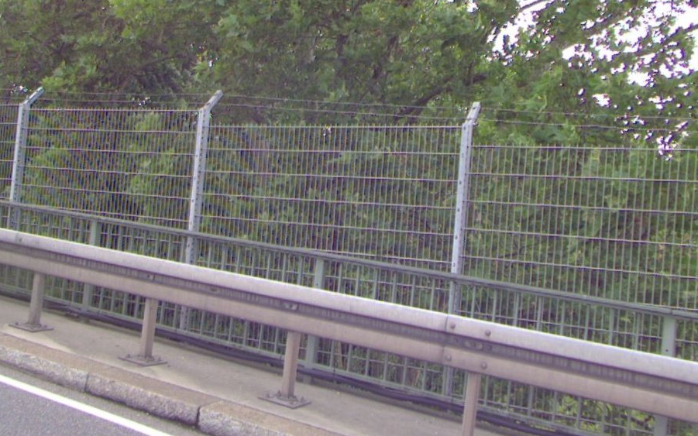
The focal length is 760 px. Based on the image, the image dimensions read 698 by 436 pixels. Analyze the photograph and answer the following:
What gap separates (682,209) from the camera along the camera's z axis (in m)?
6.11

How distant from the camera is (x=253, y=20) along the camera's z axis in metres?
7.24

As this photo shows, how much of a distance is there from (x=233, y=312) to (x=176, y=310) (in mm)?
1278

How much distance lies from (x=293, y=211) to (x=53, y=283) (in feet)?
8.27

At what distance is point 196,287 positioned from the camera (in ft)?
18.9

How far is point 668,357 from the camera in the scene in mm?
5268

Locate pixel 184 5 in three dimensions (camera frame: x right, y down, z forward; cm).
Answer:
(-161, -198, 729)

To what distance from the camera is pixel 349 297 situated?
5103 millimetres

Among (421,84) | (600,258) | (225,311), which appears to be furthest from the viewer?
(421,84)

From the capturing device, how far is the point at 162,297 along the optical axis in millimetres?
5826

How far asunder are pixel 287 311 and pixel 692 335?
9.25 feet

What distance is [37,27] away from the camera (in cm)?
1151

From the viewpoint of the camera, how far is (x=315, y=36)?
26.4ft

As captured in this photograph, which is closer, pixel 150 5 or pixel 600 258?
pixel 600 258

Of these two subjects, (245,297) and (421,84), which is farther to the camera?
(421,84)

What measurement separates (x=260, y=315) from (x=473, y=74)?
4475 mm

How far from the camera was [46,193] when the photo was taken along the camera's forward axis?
37.7 ft

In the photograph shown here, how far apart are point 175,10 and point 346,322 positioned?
16.4 feet

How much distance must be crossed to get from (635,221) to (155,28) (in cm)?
584

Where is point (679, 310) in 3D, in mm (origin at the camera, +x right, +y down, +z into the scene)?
(2128, 575, 5177)

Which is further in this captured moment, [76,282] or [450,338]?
[76,282]

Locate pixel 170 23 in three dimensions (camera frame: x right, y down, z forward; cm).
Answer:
(-218, -228, 912)

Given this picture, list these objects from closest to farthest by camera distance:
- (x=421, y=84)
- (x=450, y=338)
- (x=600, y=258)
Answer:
(x=450, y=338), (x=600, y=258), (x=421, y=84)
